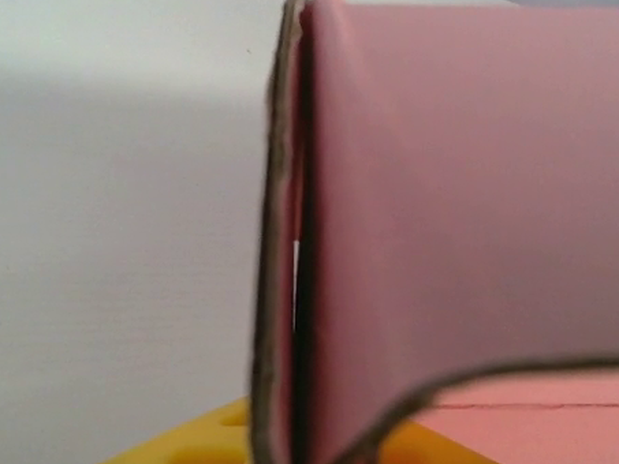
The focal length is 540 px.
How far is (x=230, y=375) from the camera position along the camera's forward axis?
0.252 m

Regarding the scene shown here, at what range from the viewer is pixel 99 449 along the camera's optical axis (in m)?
0.212

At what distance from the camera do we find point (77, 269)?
243 mm

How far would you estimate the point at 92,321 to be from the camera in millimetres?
235

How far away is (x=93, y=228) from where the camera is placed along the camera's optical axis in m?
0.256

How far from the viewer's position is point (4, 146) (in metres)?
0.255

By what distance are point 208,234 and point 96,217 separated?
0.187 feet

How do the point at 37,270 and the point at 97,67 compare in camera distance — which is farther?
the point at 97,67

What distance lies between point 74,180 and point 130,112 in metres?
0.058

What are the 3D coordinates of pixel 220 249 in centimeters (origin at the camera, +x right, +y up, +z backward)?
(-4.7, -0.9, -28.3)

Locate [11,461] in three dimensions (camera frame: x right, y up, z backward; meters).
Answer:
(-0.111, -0.086, -0.197)

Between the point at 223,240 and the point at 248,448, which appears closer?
the point at 248,448

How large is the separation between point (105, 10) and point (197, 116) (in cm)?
9.3

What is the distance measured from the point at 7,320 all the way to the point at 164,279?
2.75 inches

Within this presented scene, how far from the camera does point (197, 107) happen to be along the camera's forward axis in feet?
1.065

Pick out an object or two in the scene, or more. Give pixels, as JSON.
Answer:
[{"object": "paper box", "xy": [521, 195]}]

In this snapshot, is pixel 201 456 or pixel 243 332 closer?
pixel 201 456

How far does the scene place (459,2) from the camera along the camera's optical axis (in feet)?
1.868
